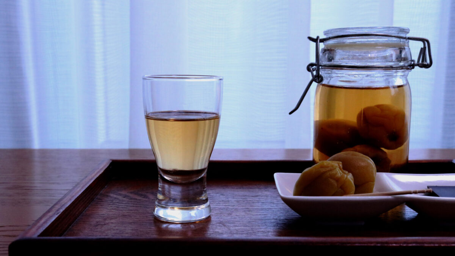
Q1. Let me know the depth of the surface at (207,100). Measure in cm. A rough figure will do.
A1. 45

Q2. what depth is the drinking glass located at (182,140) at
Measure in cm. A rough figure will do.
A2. 44

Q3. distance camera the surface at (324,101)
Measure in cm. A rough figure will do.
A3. 51

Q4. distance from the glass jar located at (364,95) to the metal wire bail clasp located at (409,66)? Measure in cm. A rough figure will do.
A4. 4

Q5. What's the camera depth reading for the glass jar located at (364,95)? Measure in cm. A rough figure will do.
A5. 49

